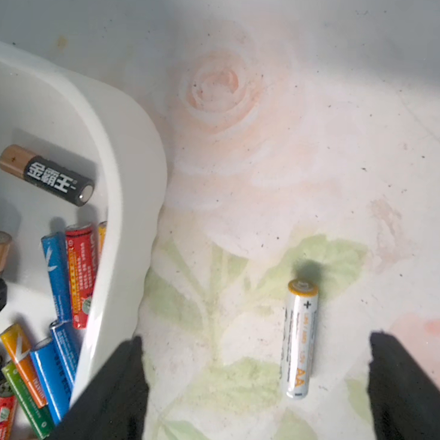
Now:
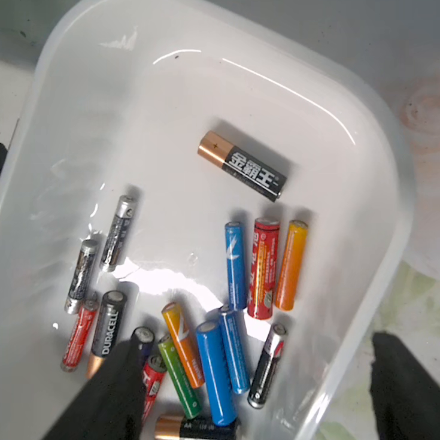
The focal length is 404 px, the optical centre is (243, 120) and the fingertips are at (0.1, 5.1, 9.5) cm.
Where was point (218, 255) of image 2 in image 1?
[41, 270]
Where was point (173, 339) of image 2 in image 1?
[13, 361]
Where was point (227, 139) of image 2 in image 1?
[29, 150]
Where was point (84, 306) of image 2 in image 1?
out of view
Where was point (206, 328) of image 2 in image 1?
[41, 345]
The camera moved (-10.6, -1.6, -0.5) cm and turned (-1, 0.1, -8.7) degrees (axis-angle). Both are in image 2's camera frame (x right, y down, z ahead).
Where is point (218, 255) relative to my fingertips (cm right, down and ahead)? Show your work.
In image 1: (41, 270)
Lens distortion: small
Without the rotation = (41, 270) rotated by (1, -0.1, 8.7) degrees = (22, 230)
Parallax in x = 22 − 218 = -196 px
Pixels from centre = 22 − 243 = -221 px
Depth = (focal length × move right − pixels from centre × move ahead) ÷ parallax = (404 × (-10.6) − (-221) × (-0.5)) ÷ (-196) = (-4282.4 − 110.5) ÷ (-196) = -4392.9 ÷ (-196) = 22.4 cm
Right of the camera ≈ -1.4 cm
Down from the camera ≈ 7.0 cm
Offset = (right, down, depth) − fingertips = (-1.4, 7.0, 22.4) − (0.1, 5.1, 9.5) = (-1.5, 1.9, 12.9) cm
Between the fingers? no
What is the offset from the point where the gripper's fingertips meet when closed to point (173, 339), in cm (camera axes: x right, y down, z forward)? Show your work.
In image 1: (13, 361)
Lens distortion: small
Without the rotation = (13, 361) rotated by (1, -0.1, 8.7) degrees = (-19, 315)
Parallax in x = -19 − 173 = -192 px
Pixels from centre = -19 − 243 = -262 px
Depth = (focal length × move right − pixels from centre × move ahead) ÷ parallax = (404 × (-10.6) − (-262) × (-0.5)) ÷ (-192) = (-4282.4 − 131) ÷ (-192) = -4413.4 ÷ (-192) = 23.0 cm
Right of the camera ≈ -4.0 cm
Down from the camera ≈ 11.6 cm
Offset = (right, down, depth) − fingertips = (-4.0, 11.6, 23.0) − (0.1, 5.1, 9.5) = (-4.1, 6.5, 13.5) cm
Between the fingers? no
